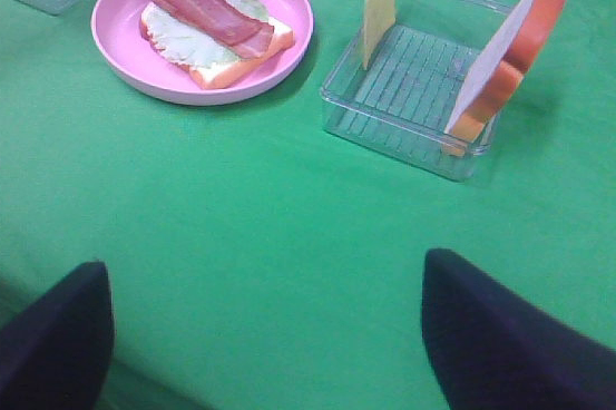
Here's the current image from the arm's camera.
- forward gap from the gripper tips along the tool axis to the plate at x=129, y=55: 41.4 centimetres
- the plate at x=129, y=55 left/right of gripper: left
